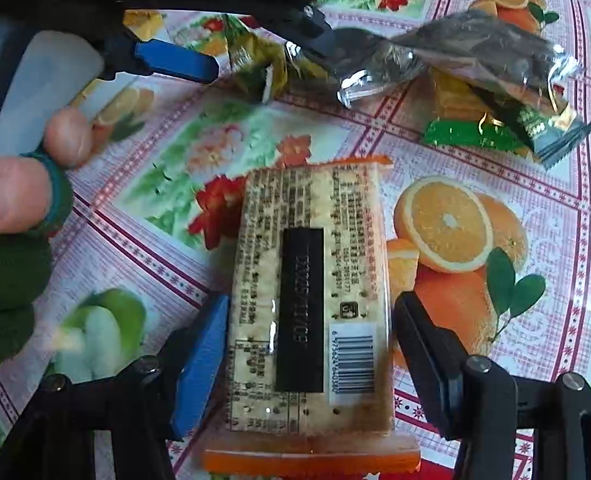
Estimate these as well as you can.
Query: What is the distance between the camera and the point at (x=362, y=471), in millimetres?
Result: 88 mm
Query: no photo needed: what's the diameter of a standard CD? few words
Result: 12 cm
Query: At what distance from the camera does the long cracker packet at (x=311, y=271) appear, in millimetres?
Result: 116 mm
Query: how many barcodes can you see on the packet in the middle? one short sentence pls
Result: There is one barcode visible.
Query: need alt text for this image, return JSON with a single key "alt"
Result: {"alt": "A packet with orange ends and a black label lies on a patterned tablecloth between gripper jaws, with crumpled wrappers behind it."}
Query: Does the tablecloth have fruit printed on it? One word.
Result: Yes
